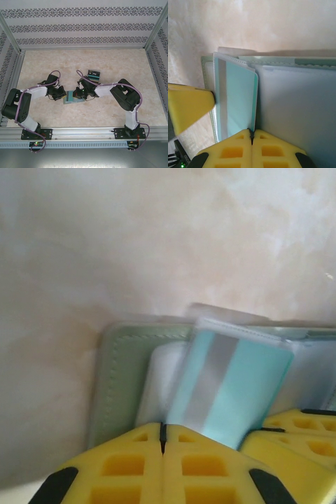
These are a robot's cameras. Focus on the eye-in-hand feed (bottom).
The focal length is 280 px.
Operator: What is the distance between the camera and the teal credit card at (232, 386), in metres? Reply in plain English.
Robot: Around 0.106m.
Operator: I'm trying to figure out how much farther back pixel (277, 190) is than pixel (101, 204). Any idea, in metres? Reply in plain English.
Robot: It's 0.028m farther away.
Operator: What is the depth value of pixel (230, 440), in metres? Reply in plain English.
Robot: The camera is 0.117m from pixel (230, 440).
Operator: does the camera sit more than 0.065m from pixel (302, 215)
True or false?
Robot: true
Operator: Estimate the distance from the camera to pixel (291, 315). (in metres) Reply in plain English.
Robot: Approximately 0.123m.
Operator: I'd like to know the distance between pixel (302, 215) and pixel (101, 204). (in metres) Reply in plain English.
Robot: Somewhere around 0.076m.
